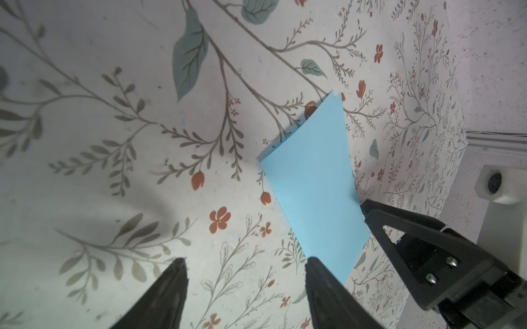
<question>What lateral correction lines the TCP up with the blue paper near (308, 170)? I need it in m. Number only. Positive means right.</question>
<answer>0.055</answer>
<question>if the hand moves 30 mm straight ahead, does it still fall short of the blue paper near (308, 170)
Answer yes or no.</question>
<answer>Yes.</answer>
